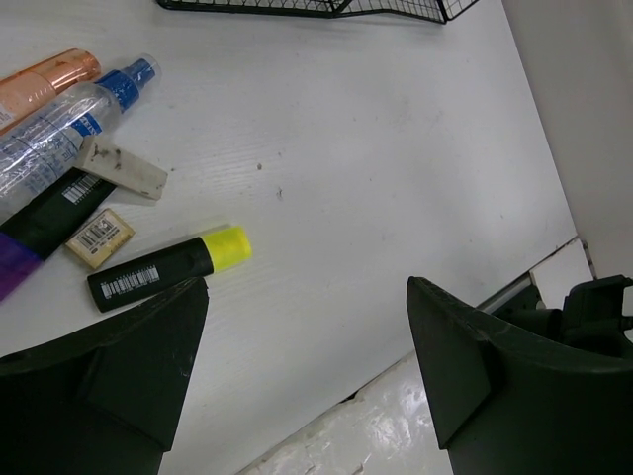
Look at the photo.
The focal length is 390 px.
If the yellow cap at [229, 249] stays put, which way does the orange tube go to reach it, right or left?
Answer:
right
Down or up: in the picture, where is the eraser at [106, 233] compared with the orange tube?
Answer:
down
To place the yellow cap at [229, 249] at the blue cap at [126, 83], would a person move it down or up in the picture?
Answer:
up
